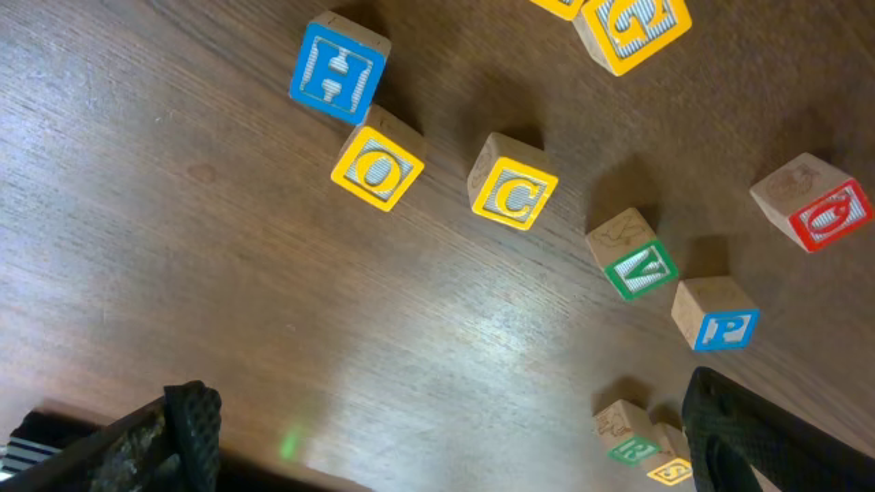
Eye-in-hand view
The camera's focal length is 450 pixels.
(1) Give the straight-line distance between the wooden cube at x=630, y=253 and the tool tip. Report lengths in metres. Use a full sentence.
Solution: Measured from the fingertips, the wooden cube at x=630, y=253 is 0.158 m away.
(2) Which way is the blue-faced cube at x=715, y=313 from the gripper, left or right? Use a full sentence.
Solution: Relative to my fingers, the blue-faced cube at x=715, y=313 is on my right.
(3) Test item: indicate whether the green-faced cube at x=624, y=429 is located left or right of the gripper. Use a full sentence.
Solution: Relative to my fingers, the green-faced cube at x=624, y=429 is on my right.
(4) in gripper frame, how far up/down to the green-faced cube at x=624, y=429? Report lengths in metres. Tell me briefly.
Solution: Move the gripper 0.187 m down.
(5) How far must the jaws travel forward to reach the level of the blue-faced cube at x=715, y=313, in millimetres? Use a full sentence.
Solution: Ignoring sideways offset, the blue-faced cube at x=715, y=313 is ahead of the fingertips along the gripper's pointing direction by 131 mm.
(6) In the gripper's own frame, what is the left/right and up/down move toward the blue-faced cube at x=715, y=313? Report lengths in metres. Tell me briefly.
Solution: Shift 0.152 m right and 0.067 m down.
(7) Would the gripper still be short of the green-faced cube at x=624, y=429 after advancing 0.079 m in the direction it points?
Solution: yes
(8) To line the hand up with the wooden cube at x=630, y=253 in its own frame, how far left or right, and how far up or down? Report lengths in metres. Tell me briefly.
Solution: Go 0.095 m right and 0.026 m down.
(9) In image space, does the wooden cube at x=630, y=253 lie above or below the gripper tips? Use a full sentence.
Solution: In the picture, the wooden cube at x=630, y=253 is above the gripper tips.
